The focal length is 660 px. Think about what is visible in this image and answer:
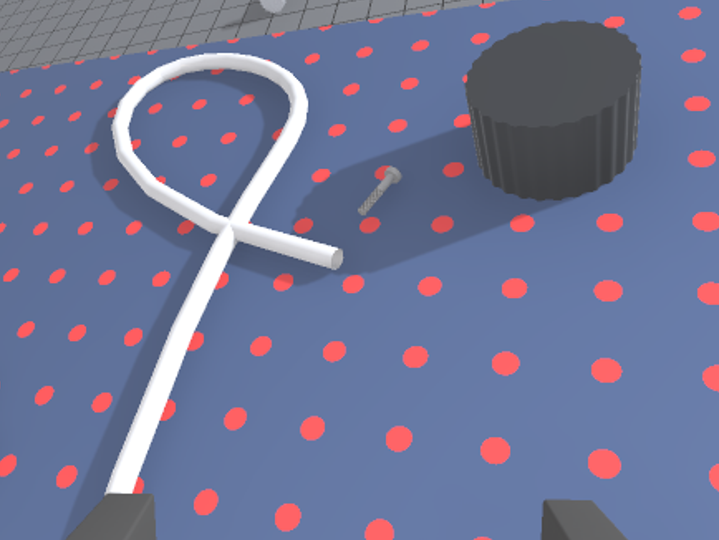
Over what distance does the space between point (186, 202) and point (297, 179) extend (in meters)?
0.041

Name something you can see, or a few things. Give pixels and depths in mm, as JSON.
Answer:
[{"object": "cap", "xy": [555, 108], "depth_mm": 182}, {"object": "bolt", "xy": [390, 179], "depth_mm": 219}]

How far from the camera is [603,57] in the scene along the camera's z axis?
190 mm

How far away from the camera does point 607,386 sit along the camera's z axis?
16.1cm

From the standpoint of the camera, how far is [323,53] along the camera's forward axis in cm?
28.4

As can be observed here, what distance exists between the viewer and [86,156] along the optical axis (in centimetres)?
28.6

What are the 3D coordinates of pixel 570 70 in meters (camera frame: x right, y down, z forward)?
(0.059, -0.056, 0.190)

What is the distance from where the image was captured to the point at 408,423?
16.8 cm

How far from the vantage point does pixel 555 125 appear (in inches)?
7.03

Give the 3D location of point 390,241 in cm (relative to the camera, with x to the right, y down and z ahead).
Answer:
(0.9, -0.9, 20.8)

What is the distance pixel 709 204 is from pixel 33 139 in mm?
281

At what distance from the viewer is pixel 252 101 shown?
276mm

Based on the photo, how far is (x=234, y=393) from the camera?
188 mm
